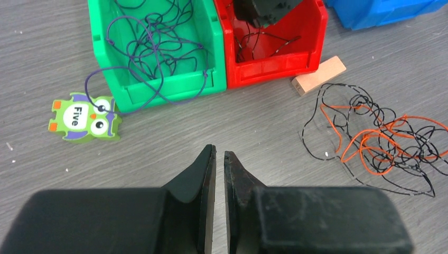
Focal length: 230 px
Input: A person stands across from the camera looking straight at it. To that person, is the green owl-shaped tile seen at <83, 121> on the left or right side of the small tan block seen at <305, 82>?
Output: Right
Input: For the green owl-shaped tile seen at <83, 121> to be kept by the crop, which half of the frame should be trimmed off, right or left?
Output: Right
Input: If this photo were cut into a left photo and a right photo, which one, left or right, would the small tan block seen at <305, 82> mostly fit into?
Output: Right
